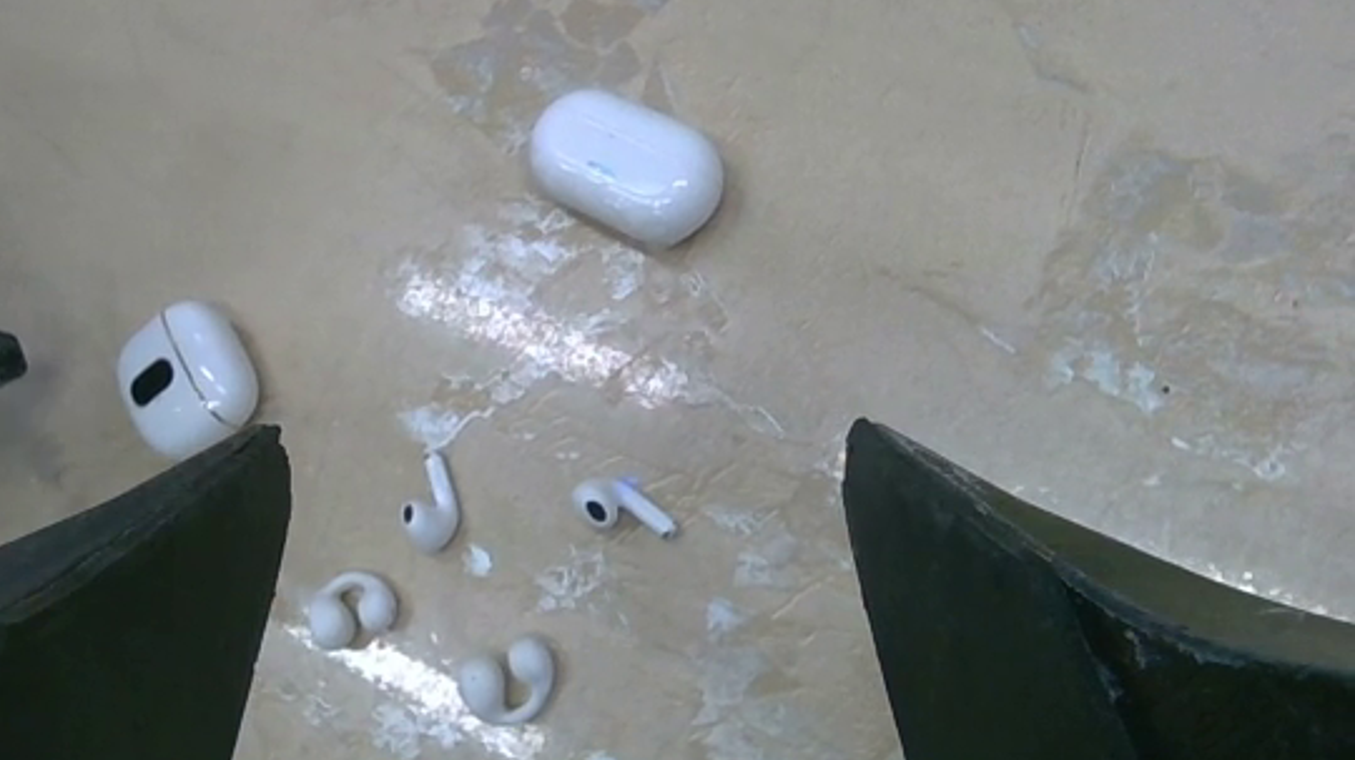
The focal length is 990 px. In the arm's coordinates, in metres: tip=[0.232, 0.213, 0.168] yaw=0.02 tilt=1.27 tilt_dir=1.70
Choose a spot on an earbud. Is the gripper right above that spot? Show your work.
Earbud: at (483, 686)
Where the gripper would land: (733, 571)
Error right in the image: about -0.073 m
Error up in the image: about -0.032 m
Image right, in the arm's axes = (cos(yaw), sin(yaw)) = (cos(0.02), sin(0.02)) = (1.000, 0.020)
Image up, in the arm's axes = (-sin(yaw), cos(yaw)) = (-0.020, 1.000)
Move = error right * image right + error up * image up = -0.073 * (1.000, 0.020) + (-0.032) * (-0.020, 1.000) = (-0.072, -0.033) m
Goal = tip + move = (0.232, 0.213) + (-0.072, -0.033) = (0.160, 0.180) m
Distance to move = sqrt((-0.072)^2 + (-0.033)^2) = 0.079 m
Lined up (within 0.02 m)? 0.079 >= 0.02, so no
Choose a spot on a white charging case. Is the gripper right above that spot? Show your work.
White charging case: at (611, 159)
Where the gripper would land: (733, 571)
Error right in the image: about -0.027 m
Error up in the image: about 0.124 m
Image right, in the arm's axes = (cos(yaw), sin(yaw)) = (cos(0.02), sin(0.02)) = (1.000, 0.020)
Image up, in the arm's axes = (-sin(yaw), cos(yaw)) = (-0.020, 1.000)
Move = error right * image right + error up * image up = -0.027 * (1.000, 0.020) + 0.124 * (-0.020, 1.000) = (-0.029, 0.123) m
Goal = tip + move = (0.232, 0.213) + (-0.029, 0.123) = (0.203, 0.336) m
Distance to move = sqrt((-0.029)^2 + 0.123^2) = 0.126 m
Lined up (within 0.02 m)? 0.126 >= 0.02, so no
